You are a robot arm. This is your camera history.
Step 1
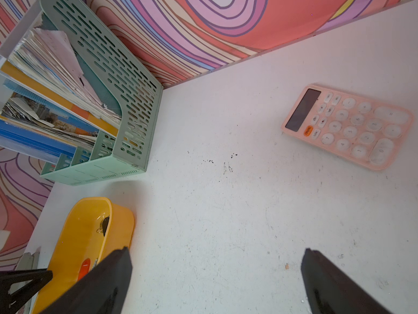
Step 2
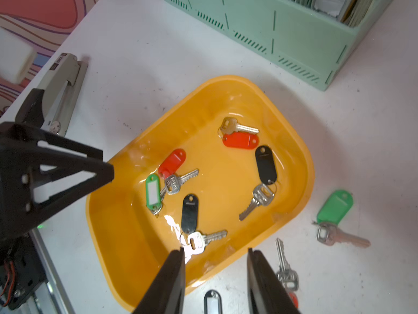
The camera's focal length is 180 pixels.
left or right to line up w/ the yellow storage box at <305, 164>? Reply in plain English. Relative to the end effector, the yellow storage box at <305, 164> falls on the right.
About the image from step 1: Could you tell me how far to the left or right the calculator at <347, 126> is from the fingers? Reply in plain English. The lateral move that lines the hand up with the calculator at <347, 126> is 0.177 metres to the right.
